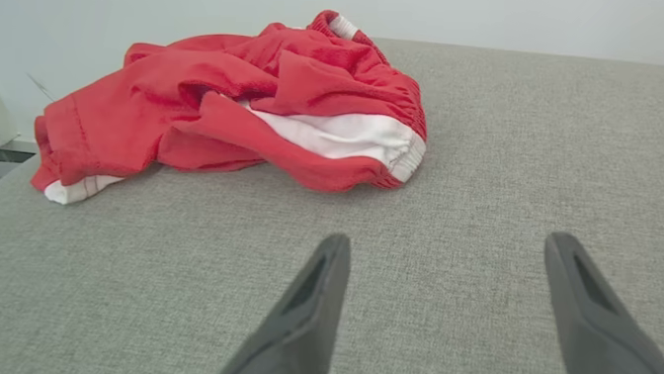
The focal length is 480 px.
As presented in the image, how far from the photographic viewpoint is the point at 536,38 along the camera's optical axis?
57.7 centimetres

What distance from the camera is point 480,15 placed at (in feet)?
1.926

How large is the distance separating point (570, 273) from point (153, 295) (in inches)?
7.59

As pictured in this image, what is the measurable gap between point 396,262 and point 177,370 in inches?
3.88

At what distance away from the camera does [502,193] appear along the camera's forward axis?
241 mm

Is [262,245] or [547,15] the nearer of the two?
[262,245]

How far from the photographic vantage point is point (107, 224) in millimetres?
275

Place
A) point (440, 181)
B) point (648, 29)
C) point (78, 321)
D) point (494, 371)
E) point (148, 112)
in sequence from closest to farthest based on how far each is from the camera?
point (494, 371) → point (78, 321) → point (440, 181) → point (148, 112) → point (648, 29)

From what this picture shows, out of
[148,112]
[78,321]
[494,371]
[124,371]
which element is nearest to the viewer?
[494,371]

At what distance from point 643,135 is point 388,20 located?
1.371 ft

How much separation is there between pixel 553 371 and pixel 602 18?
52.2cm

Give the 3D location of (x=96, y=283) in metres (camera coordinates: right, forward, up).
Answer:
(-0.105, 0.242, -0.045)

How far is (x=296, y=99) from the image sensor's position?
0.826ft

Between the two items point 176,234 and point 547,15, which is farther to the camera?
point 547,15

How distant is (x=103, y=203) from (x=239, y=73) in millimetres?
102

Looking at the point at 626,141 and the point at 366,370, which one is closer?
the point at 366,370

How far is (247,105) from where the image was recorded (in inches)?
11.50

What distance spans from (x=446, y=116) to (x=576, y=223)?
124 mm

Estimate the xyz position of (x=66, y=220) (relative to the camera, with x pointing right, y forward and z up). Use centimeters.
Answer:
(-13.6, 28.5, -1.9)

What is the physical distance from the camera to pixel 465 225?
0.748 ft

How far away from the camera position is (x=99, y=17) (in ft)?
2.523

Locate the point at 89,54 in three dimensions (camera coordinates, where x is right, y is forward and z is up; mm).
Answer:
(-345, 808, 189)

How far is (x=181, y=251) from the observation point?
0.248 m
